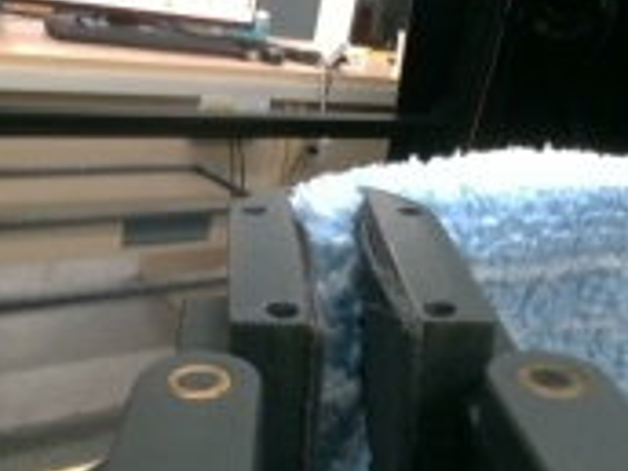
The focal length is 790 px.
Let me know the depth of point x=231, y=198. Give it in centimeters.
~174.6 cm.

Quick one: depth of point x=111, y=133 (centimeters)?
~115.2 cm.

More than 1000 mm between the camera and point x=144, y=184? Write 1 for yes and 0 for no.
1

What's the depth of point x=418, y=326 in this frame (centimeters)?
~7.6 cm.

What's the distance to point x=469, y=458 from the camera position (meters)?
~0.079 m.

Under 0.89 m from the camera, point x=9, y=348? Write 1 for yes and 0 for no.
0

